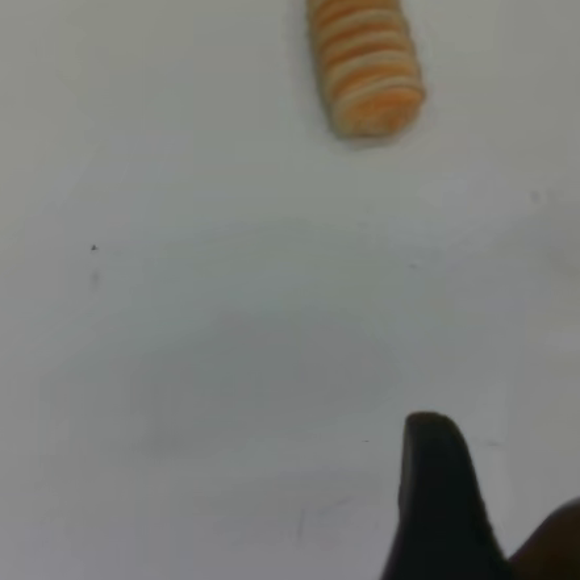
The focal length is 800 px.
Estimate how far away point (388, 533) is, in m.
0.41
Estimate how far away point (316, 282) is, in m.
0.48
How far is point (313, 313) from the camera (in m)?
0.47
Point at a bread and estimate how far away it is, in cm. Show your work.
Location: (366, 63)
Edges: (314, 57), (408, 36)
Span in the image = sqrt((408 - 314)^2 + (57 - 36)^2) = 96 px
Real span ≈ 6.2 cm
Distance = focal length * real span / span in the image = 800 * 6.2 / 96 = 51.7 cm
